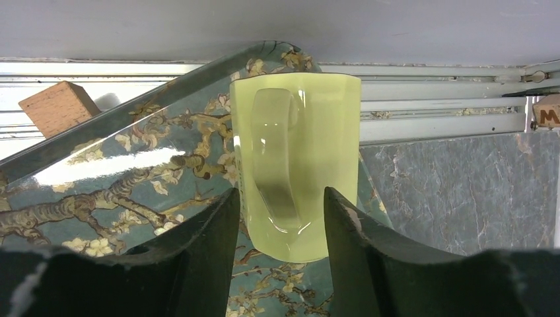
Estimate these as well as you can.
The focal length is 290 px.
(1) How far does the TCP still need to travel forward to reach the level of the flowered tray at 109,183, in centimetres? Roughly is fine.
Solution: The flowered tray at 109,183 is 3 centimetres ahead.
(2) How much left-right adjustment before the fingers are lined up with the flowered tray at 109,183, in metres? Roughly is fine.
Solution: 0.12 metres to the left, more or less.
